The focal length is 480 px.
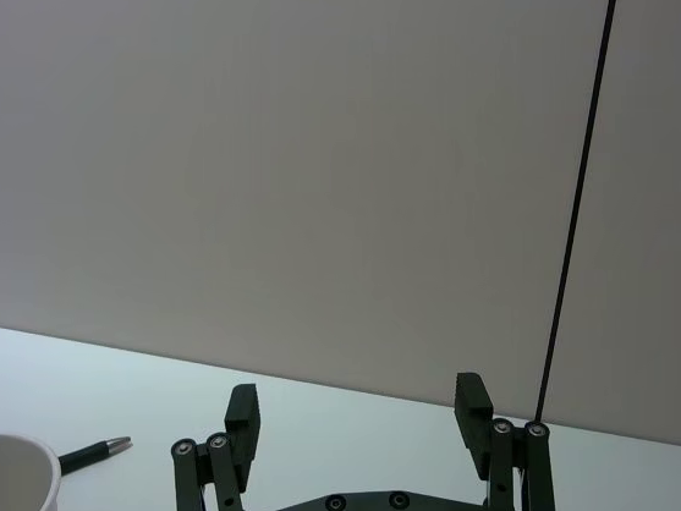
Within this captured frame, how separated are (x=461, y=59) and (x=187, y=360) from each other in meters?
0.372

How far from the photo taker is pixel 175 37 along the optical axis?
37.4cm

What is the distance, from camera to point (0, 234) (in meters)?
0.498

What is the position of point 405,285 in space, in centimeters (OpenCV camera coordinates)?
(5.3, 2.4, 39.3)

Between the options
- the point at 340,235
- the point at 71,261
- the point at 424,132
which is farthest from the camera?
the point at 71,261

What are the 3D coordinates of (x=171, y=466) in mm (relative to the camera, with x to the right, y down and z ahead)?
(-127, 158, 362)

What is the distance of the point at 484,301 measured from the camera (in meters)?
0.378

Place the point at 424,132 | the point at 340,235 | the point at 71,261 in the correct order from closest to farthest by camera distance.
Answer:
the point at 424,132 < the point at 340,235 < the point at 71,261

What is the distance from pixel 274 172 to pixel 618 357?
11.94 inches

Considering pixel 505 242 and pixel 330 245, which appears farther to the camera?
pixel 330 245

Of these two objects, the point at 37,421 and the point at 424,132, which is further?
the point at 37,421

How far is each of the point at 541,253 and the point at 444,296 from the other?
0.080m

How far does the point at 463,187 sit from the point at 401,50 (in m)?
0.106

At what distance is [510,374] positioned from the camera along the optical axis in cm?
39.3

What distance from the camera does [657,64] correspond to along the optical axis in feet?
0.956

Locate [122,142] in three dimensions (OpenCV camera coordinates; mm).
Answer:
(-190, -99, 421)

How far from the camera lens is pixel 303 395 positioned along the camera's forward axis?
43.4cm

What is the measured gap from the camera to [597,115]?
31.1cm

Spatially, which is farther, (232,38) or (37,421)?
(37,421)

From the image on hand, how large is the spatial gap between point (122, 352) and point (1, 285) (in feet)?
0.539

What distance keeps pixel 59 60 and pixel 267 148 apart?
20.1 cm

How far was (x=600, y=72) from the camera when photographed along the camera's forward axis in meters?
0.302

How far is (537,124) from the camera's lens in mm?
323
